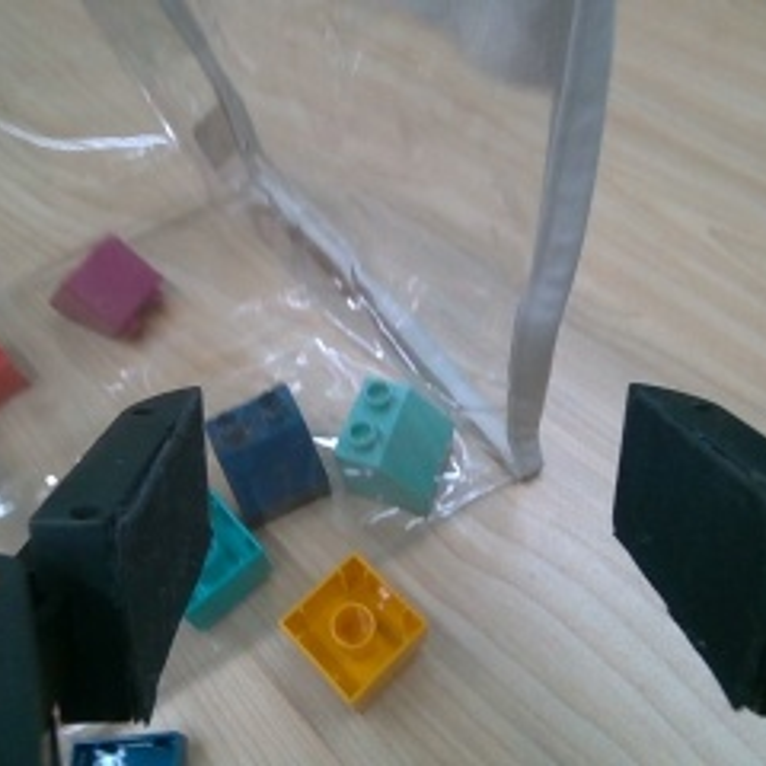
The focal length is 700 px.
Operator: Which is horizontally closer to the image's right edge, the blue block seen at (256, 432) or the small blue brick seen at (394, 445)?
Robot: the small blue brick
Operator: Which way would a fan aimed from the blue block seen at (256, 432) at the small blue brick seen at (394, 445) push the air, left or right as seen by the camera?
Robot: right
